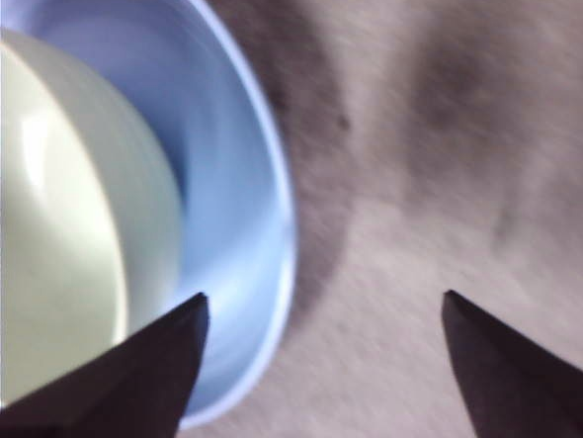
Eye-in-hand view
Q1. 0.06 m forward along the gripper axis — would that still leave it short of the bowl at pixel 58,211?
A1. yes

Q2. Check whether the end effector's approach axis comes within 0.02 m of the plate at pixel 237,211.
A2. no

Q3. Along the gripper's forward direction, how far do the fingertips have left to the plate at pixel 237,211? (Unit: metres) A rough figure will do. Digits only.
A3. 0.06

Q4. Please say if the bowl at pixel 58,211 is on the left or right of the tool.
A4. left

